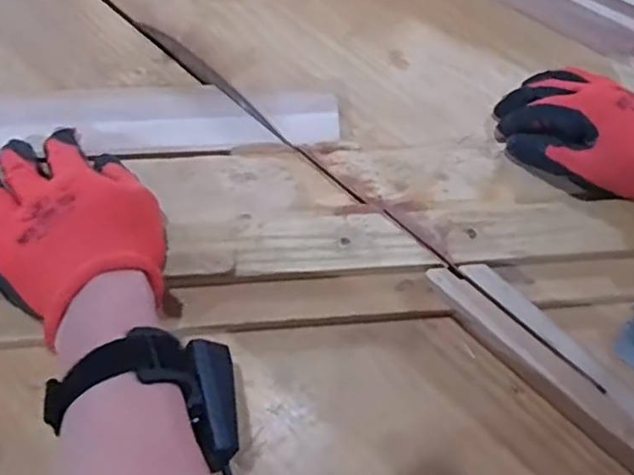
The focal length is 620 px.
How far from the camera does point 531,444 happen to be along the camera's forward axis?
0.442 m

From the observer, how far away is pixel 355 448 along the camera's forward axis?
44.7 centimetres

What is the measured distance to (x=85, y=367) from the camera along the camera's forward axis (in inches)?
13.70

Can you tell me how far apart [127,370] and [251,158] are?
204 millimetres

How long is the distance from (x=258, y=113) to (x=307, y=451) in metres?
0.253

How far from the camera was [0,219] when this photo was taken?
0.435 meters

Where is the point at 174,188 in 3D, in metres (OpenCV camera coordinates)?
(-0.104, -0.040, 0.477)

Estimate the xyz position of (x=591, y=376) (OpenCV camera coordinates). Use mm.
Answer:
(185, 91, 417)

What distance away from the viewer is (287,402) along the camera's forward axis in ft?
1.482

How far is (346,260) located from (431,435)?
0.134m

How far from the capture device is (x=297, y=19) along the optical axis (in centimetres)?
55.6

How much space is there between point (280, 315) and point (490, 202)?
178 mm

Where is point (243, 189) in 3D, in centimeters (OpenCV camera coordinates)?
(-5.4, -4.0, 48.0)

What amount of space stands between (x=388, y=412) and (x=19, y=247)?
26.7 centimetres

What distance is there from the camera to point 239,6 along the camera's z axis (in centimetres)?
56.1

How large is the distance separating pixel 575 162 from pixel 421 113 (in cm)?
13.8

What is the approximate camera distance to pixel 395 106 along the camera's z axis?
52.5 cm

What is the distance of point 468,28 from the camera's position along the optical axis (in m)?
0.545
